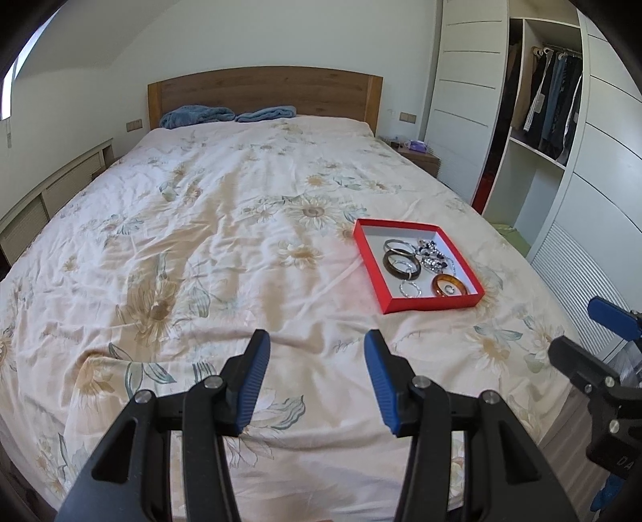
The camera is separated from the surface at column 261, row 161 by 83.3 centimetres.
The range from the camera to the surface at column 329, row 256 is 45.1 centimetres.
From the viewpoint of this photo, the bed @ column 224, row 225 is 50.0 centimetres away.
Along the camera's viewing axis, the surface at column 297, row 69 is 139.3 centimetres out.
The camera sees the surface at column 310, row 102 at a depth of 157.4 centimetres.
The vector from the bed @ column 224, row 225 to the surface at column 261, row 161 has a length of 45.2 centimetres.
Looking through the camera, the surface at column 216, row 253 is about 43.6 centimetres away.
